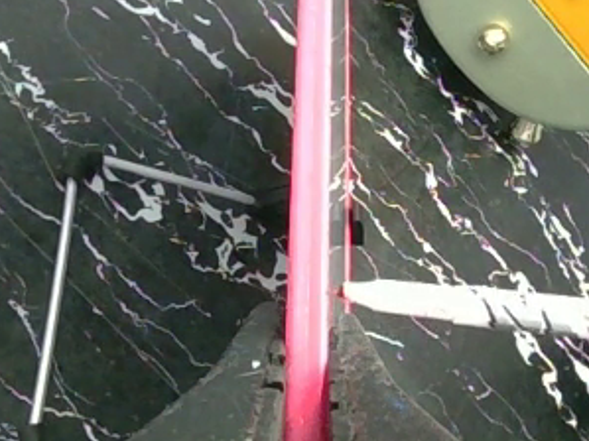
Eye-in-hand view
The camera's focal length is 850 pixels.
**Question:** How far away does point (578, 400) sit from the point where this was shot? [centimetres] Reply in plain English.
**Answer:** Measured from the camera, point (578, 400) is 57.9 cm away.

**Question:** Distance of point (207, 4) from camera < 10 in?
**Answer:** No

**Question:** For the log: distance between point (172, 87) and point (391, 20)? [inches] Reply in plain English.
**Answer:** distance from point (172, 87) to point (391, 20) is roughly 8.9 in

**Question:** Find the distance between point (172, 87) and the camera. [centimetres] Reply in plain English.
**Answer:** Point (172, 87) has a depth from the camera of 47.5 cm.

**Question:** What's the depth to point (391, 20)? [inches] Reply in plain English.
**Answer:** The distance from the camera to point (391, 20) is 25.1 in.

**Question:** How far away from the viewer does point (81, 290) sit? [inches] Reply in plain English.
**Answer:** The camera sees point (81, 290) at a depth of 15.3 in.

